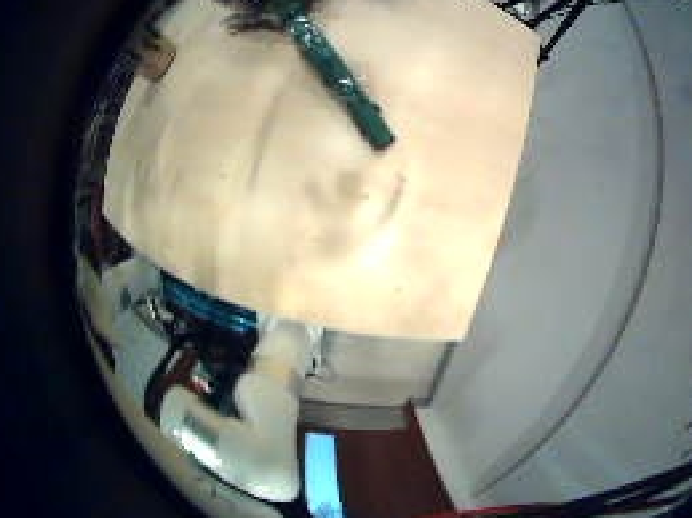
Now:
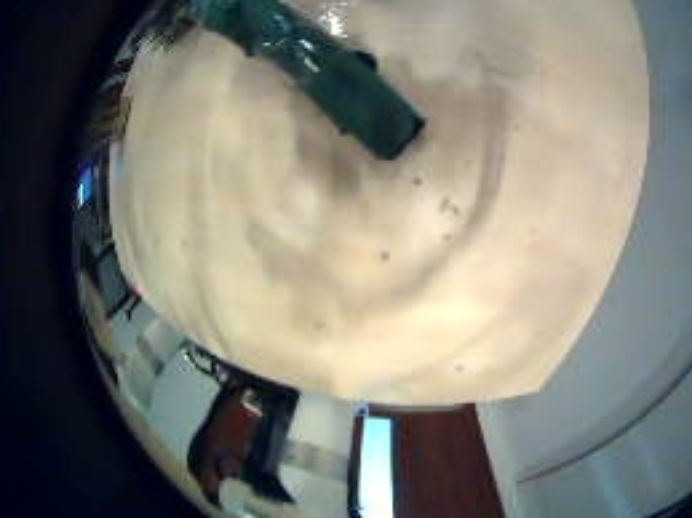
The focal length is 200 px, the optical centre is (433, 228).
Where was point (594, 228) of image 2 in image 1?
[479, 201]
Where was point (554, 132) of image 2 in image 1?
[453, 150]
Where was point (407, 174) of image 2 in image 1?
[384, 158]
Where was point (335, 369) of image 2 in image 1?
[312, 282]
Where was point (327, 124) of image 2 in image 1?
[354, 130]
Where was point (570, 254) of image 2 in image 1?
[464, 214]
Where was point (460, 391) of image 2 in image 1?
[399, 318]
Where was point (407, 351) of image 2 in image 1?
[367, 264]
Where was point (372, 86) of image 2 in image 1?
[379, 120]
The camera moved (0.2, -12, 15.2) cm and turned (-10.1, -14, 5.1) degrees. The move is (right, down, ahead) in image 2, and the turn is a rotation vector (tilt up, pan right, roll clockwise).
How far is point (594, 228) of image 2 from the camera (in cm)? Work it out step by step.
Match in image 1: (479, 201)
Lens distortion: too large to triangulate
Estimated depth ~ 16.2 cm
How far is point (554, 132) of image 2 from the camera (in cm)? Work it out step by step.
Match in image 1: (453, 150)
Lens distortion: too large to triangulate
Estimated depth ~ 13.0 cm
